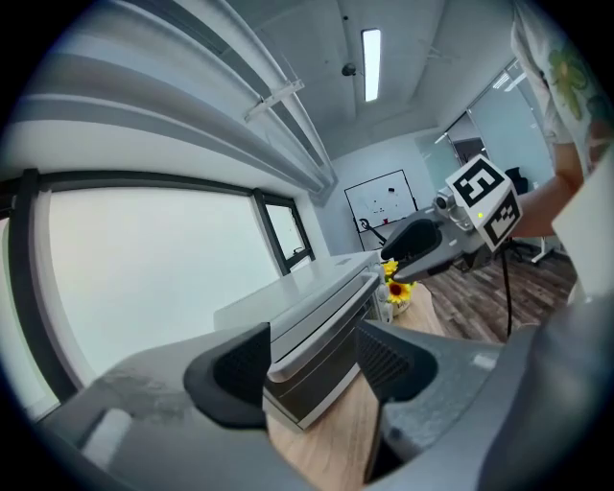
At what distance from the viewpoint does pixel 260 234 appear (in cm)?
149.3

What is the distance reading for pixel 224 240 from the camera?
1.053 metres

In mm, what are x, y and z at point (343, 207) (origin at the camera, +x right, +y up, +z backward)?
(693, 811, -2818)

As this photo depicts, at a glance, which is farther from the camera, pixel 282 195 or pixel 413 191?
pixel 413 191

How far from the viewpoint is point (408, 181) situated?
2254 mm

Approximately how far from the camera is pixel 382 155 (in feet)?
7.613

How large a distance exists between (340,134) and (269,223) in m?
2.515

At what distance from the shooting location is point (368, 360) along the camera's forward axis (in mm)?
68

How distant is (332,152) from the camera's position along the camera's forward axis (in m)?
2.637

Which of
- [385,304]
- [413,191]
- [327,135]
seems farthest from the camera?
[327,135]

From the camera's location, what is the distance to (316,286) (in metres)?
0.293

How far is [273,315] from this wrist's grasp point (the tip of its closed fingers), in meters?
0.142

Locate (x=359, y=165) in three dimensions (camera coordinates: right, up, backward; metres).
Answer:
(0.969, 1.608, -2.521)

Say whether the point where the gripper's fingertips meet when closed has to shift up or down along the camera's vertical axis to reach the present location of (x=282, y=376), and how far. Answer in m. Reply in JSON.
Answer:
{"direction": "down", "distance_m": 0.091}

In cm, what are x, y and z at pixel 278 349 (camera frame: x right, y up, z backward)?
(-4.4, -14.5, -17.9)

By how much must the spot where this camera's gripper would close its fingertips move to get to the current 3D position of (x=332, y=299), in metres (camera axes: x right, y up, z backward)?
(0.035, -0.044, -0.152)

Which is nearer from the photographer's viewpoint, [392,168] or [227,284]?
[227,284]

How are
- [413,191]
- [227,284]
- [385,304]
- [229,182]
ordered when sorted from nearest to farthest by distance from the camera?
[385,304]
[227,284]
[229,182]
[413,191]

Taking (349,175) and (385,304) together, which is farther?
(349,175)

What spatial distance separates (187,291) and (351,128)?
3529 mm

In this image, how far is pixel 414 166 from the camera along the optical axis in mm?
2145

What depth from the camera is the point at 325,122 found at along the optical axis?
7.597 ft

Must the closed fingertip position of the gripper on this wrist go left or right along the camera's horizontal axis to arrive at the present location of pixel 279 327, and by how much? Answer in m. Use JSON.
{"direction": "left", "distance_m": 0.052}

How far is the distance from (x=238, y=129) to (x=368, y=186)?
2.308 metres

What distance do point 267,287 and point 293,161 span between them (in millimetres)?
1638

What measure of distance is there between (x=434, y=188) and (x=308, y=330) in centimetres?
324.1

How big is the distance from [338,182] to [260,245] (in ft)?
7.019
